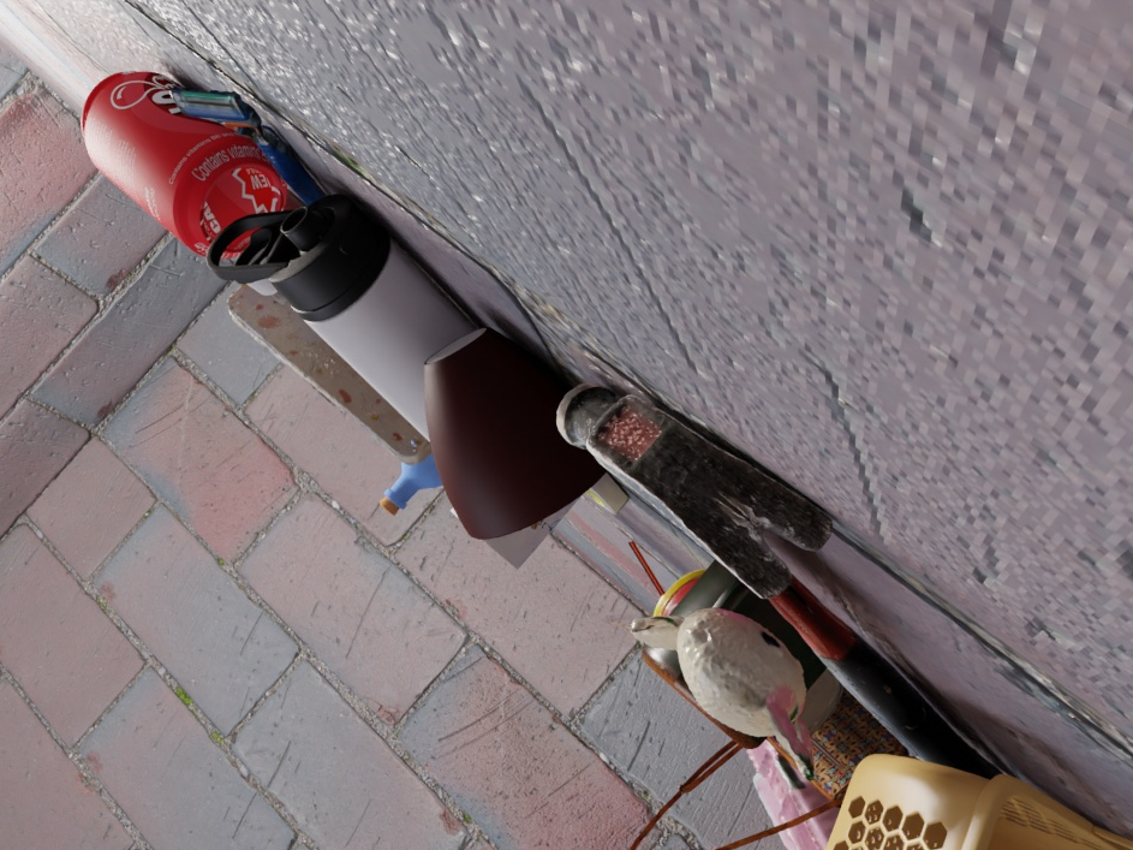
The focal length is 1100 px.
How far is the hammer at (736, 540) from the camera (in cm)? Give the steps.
Edge pixels: (572, 387), (997, 773)
Physical size parallel to the image plane ≈ 26.1 cm
Size in the image = √((997 - 572)² + (773 - 387)²) = 574 px
Distance = focal length · physical size / size in the image = 1100 · 26.1 / 574 = 50.0 cm
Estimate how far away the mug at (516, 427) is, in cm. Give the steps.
Edge pixels: (461, 338), (543, 522)
Physical size parallel to the image plane ≈ 10.5 cm
Size in the image = √((543 - 461)² + (522 - 338)²) = 201 px
Distance = focal length · physical size / size in the image = 1100 · 10.5 / 201 = 57.5 cm
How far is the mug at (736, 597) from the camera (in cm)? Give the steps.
Edge pixels: (660, 597), (819, 728)
Physical size parallel to the image plane ≈ 11.2 cm
Size in the image = √((819 - 660)² + (728 - 597)²) = 206 px
Distance = focal length · physical size / size in the image = 1100 · 11.2 / 206 = 59.8 cm
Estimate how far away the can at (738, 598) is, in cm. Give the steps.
Edge pixels: (660, 597), (821, 727)
Physical size parallel to the image plane ≈ 14.0 cm
Size in the image = √((821 - 660)² + (727 - 597)²) = 207 px
Distance = focal length · physical size / size in the image = 1100 · 14.0 / 207 = 74.4 cm
